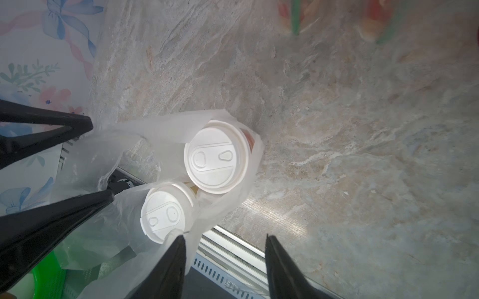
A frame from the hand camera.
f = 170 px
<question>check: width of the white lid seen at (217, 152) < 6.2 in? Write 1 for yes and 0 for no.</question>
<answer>1</answer>
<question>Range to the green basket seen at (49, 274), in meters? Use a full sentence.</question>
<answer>The green basket seen at (49, 274) has a depth from the camera of 0.511 m.</answer>
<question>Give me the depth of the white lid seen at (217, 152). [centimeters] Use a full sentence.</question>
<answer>Relative to the camera, the white lid seen at (217, 152) sits at a depth of 20.1 cm.</answer>
